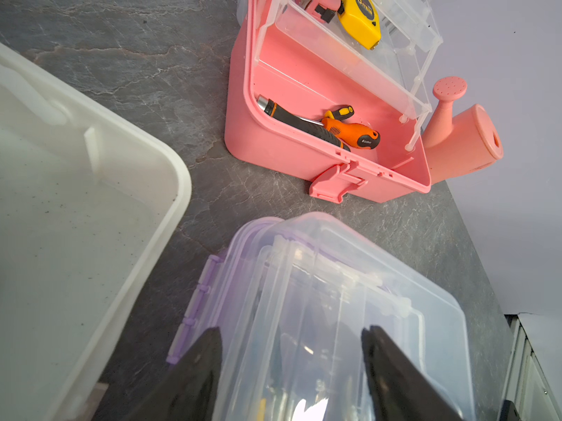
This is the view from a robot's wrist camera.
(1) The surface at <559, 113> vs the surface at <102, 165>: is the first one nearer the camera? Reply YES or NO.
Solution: NO.
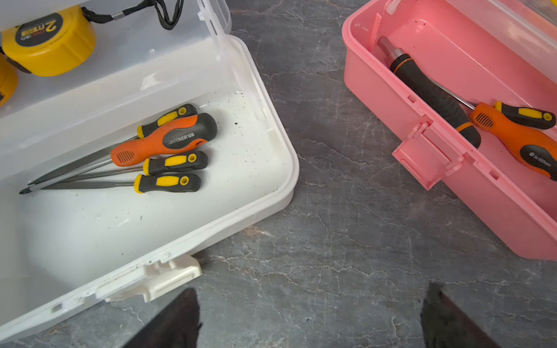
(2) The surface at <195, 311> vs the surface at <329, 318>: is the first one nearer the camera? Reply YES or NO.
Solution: YES.
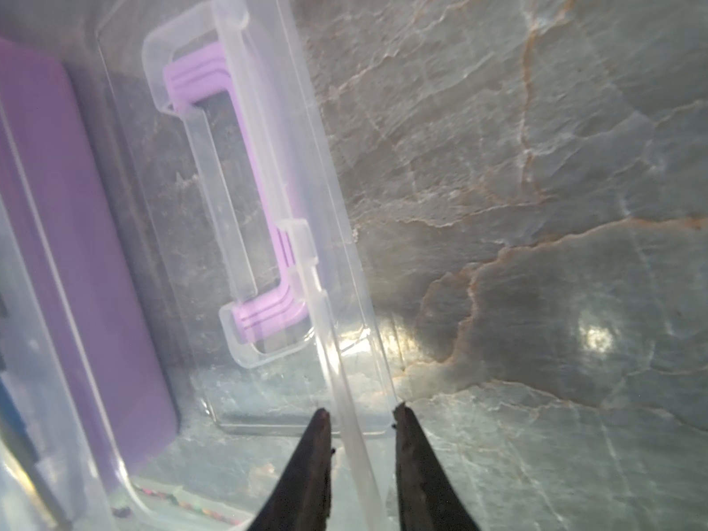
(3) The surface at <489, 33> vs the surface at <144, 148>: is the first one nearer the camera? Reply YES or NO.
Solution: YES.
